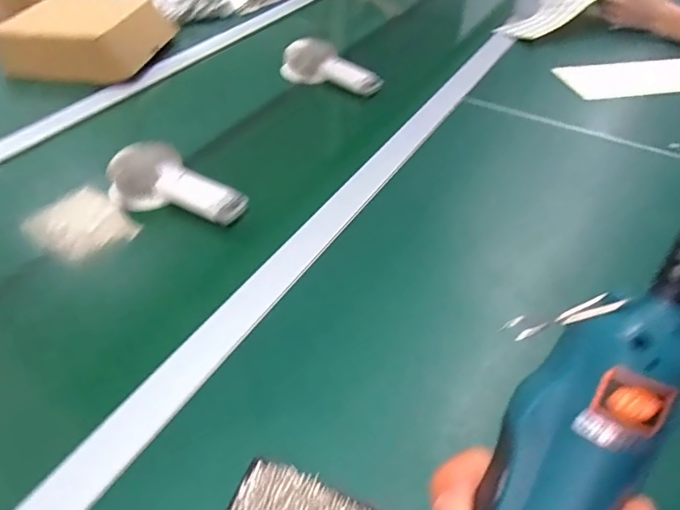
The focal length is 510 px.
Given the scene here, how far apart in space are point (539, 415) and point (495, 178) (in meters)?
0.694

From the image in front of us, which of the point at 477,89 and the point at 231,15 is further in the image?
the point at 231,15

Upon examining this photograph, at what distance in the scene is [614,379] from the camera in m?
0.160

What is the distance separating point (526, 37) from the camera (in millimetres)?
941

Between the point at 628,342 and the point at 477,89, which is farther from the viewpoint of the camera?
the point at 477,89

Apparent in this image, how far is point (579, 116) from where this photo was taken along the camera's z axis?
2.641 ft

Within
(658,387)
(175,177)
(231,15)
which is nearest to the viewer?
(658,387)

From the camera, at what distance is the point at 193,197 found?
1.886ft

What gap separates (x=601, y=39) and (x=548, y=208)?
43.8cm

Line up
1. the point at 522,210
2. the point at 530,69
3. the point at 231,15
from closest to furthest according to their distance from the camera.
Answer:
1. the point at 522,210
2. the point at 530,69
3. the point at 231,15

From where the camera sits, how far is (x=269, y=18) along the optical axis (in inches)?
42.21

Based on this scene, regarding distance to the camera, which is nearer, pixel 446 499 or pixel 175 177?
pixel 446 499

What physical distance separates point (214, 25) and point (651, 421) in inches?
40.71

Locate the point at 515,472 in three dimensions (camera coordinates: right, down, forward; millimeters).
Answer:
(60, 74, 178)

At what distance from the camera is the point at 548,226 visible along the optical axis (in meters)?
0.803

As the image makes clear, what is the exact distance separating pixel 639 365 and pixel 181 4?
1.038m

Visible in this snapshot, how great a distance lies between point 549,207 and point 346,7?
772 mm

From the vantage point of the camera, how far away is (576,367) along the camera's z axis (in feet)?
0.553

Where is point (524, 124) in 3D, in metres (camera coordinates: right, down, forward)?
(0.275, -0.196, 0.780)

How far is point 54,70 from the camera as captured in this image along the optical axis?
798mm

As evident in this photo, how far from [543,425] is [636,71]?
903 millimetres

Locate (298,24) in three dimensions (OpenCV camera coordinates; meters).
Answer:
(-0.098, -0.537, 1.196)

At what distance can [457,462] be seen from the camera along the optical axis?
0.203 metres
